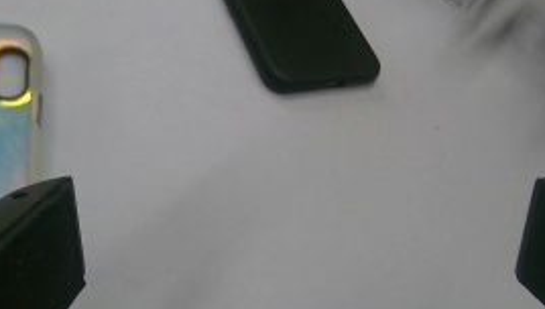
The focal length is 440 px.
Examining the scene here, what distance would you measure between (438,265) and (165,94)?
157mm

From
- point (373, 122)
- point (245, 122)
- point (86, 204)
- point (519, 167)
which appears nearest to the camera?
point (86, 204)

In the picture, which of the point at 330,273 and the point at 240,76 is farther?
the point at 240,76

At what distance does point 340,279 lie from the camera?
19.4 cm

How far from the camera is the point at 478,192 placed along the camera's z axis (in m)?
0.25

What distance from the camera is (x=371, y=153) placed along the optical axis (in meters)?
0.24

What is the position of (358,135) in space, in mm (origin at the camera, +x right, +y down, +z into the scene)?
(47, -10, 245)

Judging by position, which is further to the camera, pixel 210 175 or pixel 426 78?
pixel 426 78

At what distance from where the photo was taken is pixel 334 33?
26.8cm

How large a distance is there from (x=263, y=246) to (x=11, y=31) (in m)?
0.15

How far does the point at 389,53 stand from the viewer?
11.51 inches

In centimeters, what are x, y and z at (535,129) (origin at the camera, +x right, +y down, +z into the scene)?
(17.6, -1.7, 30.4)

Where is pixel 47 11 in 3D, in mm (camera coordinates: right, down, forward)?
(-111, -71, 218)

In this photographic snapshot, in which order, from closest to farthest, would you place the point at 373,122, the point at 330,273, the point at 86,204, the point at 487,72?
1. the point at 86,204
2. the point at 330,273
3. the point at 373,122
4. the point at 487,72

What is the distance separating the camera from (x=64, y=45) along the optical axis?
21.0 cm

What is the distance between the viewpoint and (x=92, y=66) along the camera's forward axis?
0.21m

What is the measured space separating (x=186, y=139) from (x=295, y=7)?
0.12 metres

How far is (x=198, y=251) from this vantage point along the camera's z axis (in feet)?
0.59

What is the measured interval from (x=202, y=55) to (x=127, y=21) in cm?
4.3

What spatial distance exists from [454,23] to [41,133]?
0.29 metres

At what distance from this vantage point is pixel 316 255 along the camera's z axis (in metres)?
0.20

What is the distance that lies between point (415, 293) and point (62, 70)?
0.19 m
